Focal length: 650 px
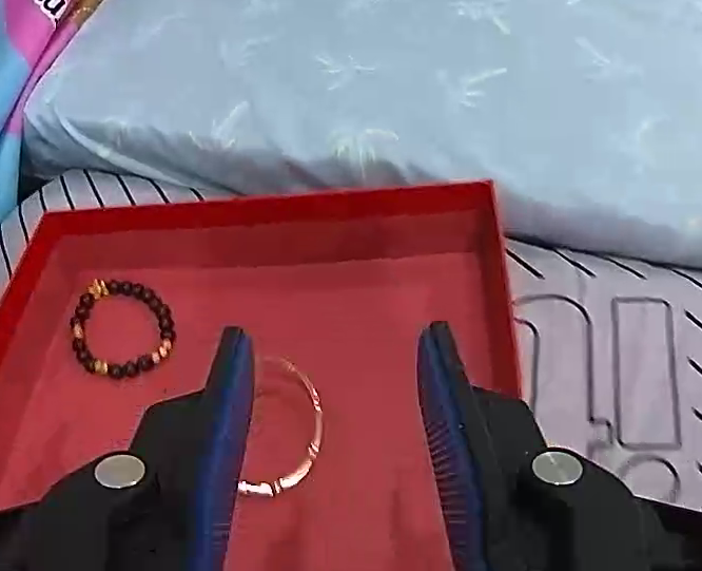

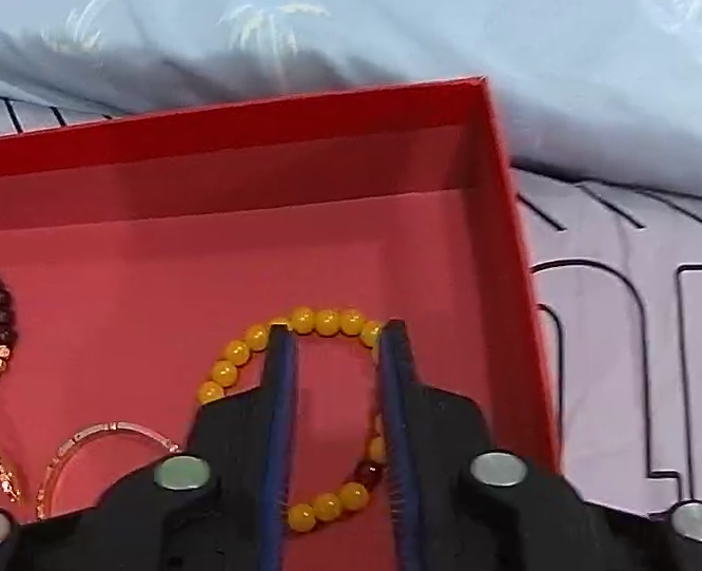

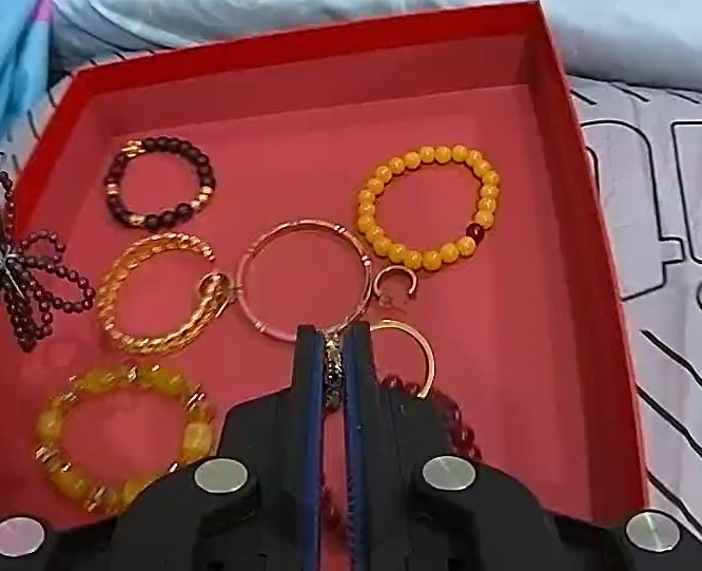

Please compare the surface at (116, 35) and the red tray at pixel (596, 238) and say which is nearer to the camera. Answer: The red tray at pixel (596, 238).
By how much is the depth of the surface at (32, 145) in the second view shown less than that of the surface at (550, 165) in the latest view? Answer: 8 centimetres.
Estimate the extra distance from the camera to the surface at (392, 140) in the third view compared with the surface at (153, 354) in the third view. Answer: 4 centimetres.
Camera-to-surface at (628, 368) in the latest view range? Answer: 16 centimetres.
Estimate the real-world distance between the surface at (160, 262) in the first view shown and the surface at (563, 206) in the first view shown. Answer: 21 centimetres.
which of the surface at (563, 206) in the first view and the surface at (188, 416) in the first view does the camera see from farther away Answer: The surface at (563, 206) in the first view.
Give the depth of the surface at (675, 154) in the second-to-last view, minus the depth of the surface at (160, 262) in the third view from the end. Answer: -16 centimetres.
